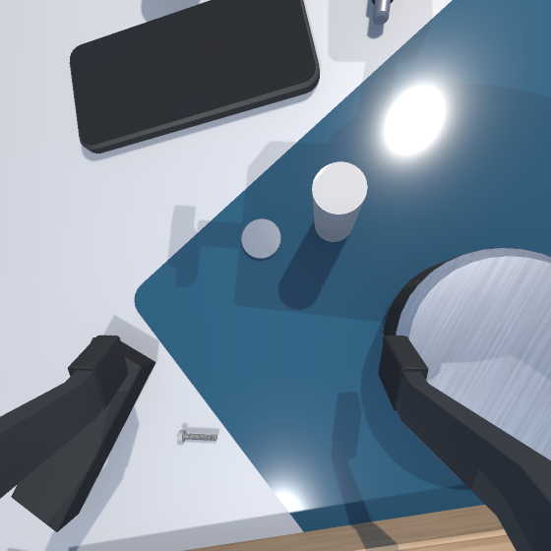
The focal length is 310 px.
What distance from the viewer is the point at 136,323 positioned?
17.8 centimetres

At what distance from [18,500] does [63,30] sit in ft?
0.944

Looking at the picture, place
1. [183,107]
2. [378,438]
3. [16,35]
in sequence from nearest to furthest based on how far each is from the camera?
[378,438] < [183,107] < [16,35]

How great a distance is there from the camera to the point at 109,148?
0.187m

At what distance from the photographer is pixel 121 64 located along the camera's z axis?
0.187m

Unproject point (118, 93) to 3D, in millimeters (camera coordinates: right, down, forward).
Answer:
(-95, -110, 185)

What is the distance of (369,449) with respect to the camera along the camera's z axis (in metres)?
0.153

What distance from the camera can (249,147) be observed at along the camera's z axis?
7.02 inches

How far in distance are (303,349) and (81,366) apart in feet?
0.330

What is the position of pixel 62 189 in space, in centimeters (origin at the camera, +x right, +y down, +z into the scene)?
(-13.5, -5.5, 19.4)

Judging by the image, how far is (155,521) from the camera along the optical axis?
0.541ft

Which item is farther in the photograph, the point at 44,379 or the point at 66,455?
the point at 44,379

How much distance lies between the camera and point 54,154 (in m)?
0.197

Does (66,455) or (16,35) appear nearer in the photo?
(66,455)

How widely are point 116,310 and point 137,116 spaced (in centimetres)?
11.6

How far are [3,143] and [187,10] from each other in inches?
5.86

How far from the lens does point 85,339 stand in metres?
0.182
